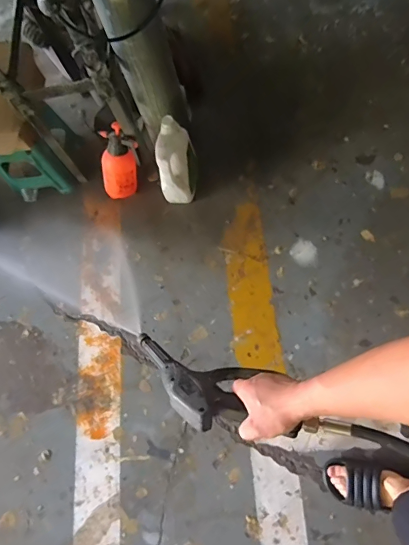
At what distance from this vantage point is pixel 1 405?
4.671ft

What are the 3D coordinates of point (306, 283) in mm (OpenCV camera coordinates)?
(356, 37, 1444)

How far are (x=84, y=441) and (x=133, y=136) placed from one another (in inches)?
40.86

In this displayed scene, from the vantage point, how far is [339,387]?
463 mm

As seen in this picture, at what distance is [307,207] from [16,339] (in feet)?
3.828

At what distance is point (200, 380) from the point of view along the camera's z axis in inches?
25.21

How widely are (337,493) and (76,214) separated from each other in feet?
4.362

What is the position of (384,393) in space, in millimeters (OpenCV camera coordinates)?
(183, 123, 423)

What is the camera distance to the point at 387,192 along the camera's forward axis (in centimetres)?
150.1

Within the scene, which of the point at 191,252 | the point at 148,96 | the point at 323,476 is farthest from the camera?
the point at 191,252

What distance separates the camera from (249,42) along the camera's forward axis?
6.068 ft

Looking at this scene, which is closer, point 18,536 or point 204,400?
point 204,400

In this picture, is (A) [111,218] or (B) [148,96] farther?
(A) [111,218]

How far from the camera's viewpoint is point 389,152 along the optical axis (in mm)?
1597

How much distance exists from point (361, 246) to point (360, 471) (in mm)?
714

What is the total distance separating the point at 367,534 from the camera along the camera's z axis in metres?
1.165

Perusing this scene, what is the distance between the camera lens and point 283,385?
0.558 m

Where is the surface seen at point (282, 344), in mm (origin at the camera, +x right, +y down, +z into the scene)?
(260, 241, 1390)

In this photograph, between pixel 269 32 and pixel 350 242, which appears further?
pixel 269 32

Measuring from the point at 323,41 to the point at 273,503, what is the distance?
5.905 feet

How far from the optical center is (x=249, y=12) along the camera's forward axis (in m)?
1.862

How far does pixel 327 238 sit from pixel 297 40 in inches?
35.35

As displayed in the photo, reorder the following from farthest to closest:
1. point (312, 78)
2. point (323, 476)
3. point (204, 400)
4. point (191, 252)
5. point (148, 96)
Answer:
1. point (312, 78)
2. point (191, 252)
3. point (148, 96)
4. point (323, 476)
5. point (204, 400)
